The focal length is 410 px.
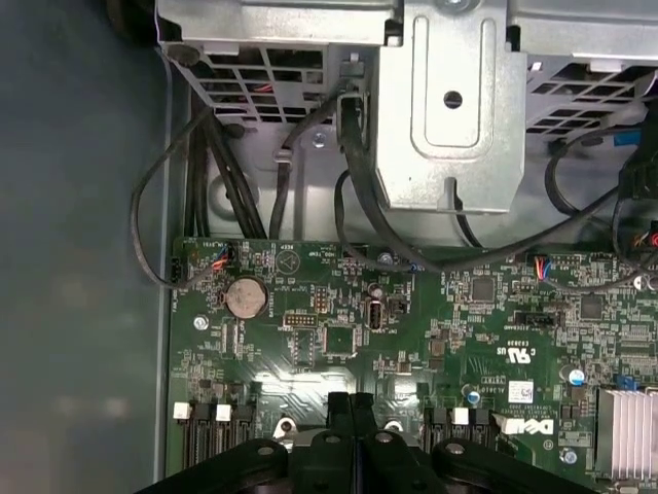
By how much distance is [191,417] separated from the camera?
20.0cm

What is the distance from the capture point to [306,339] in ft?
0.695

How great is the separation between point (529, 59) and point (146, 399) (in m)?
0.214

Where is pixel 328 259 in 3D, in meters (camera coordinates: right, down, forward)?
(0.001, 0.004, 0.212)

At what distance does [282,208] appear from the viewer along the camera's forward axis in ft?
0.741

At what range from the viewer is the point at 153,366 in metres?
0.200

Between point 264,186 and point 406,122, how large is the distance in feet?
0.378

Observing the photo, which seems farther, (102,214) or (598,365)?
(598,365)

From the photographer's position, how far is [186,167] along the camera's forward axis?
0.742ft

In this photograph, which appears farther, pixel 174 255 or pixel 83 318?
pixel 174 255

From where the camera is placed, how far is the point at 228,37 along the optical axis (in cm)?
13.3

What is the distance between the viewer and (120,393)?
0.169 m

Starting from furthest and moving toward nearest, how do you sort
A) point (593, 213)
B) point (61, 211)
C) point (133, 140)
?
point (593, 213) → point (133, 140) → point (61, 211)

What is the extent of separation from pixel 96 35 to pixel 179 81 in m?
0.070

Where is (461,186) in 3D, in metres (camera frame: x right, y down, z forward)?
(0.043, -0.021, 0.131)

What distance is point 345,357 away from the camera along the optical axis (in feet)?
0.695

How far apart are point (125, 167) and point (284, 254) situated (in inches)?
3.30
